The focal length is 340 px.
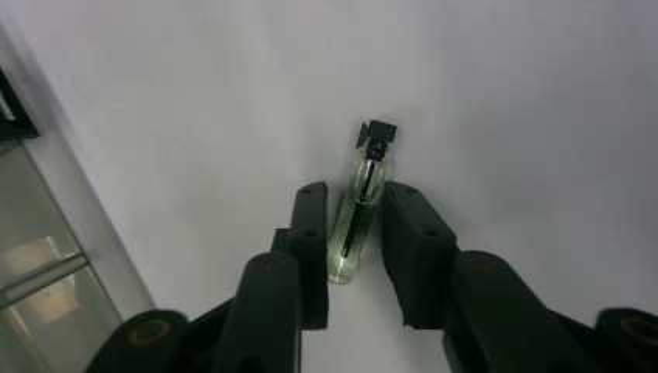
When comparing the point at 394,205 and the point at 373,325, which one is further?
the point at 373,325

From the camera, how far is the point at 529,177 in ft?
0.338

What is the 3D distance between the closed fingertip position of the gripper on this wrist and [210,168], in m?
0.052

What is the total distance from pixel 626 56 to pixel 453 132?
51 millimetres

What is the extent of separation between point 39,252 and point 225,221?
0.195 feet

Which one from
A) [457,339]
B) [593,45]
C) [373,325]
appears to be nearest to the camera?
[457,339]

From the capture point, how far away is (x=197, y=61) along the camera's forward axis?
0.352 feet

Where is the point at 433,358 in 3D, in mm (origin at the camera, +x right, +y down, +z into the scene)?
(37, 60, 118)

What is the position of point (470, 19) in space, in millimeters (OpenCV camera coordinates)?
(41, -48, 97)

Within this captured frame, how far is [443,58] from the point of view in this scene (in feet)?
0.325

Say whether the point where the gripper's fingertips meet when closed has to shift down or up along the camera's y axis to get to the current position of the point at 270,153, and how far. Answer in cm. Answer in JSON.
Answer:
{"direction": "up", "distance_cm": 1.8}

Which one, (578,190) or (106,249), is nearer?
(578,190)

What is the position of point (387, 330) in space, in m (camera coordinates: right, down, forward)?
(0.020, 0.050, 0.118)

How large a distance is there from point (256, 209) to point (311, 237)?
0.048 m

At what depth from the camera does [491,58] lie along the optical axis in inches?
3.86

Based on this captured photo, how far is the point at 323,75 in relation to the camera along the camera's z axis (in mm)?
104

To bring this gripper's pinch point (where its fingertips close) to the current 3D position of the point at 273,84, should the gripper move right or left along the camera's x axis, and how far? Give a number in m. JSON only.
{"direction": "left", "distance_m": 0.027}

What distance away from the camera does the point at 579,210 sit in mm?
103

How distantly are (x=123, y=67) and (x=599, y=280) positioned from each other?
0.169 meters

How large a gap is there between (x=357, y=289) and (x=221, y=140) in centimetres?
6.8

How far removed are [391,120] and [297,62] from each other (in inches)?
1.35

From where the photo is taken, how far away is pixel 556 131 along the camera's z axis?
0.100 metres

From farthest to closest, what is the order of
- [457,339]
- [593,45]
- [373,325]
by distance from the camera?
[373,325] > [593,45] > [457,339]

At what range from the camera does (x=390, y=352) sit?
11.9 centimetres

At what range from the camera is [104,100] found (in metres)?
0.113

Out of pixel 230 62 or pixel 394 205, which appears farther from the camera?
pixel 230 62

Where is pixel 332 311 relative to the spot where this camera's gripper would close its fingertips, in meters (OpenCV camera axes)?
(-0.008, 0.037, 0.006)
